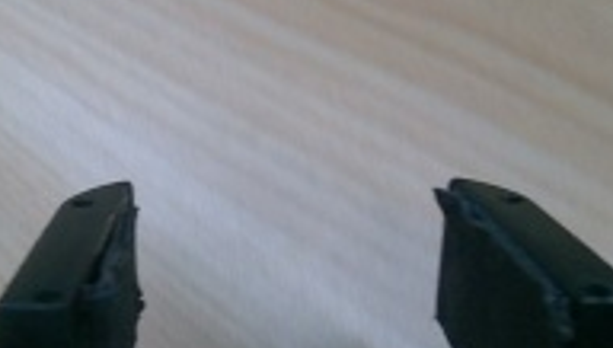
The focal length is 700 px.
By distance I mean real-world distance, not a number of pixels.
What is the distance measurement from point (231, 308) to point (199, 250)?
0.01 meters

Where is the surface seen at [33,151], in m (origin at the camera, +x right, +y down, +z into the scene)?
(-0.056, -0.005, 0.137)

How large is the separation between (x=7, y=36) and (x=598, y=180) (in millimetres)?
133

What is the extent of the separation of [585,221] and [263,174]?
66 millimetres

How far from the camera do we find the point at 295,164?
0.473 feet

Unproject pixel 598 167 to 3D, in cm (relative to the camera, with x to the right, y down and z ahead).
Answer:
(6.2, -0.1, 15.5)

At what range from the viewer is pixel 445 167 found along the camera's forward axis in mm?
149

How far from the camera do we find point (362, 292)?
13.2cm

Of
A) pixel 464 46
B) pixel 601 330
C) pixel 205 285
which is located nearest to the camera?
pixel 601 330

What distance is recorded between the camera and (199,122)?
0.15 metres

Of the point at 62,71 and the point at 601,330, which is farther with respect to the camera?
the point at 62,71

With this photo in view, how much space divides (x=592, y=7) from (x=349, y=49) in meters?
0.07

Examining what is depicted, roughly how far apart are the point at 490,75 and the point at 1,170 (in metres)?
0.11

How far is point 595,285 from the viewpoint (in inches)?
2.83

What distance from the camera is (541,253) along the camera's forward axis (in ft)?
0.26

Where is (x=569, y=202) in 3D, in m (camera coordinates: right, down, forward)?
(0.054, 0.006, 0.149)

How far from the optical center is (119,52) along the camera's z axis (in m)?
0.15

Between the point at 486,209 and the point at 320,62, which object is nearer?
the point at 486,209

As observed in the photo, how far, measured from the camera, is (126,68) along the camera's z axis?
0.15 metres

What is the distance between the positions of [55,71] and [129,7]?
0.03 m

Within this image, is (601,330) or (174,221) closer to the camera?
(601,330)

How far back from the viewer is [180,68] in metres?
0.15

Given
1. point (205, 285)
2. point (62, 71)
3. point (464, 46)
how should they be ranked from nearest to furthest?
1. point (205, 285)
2. point (62, 71)
3. point (464, 46)
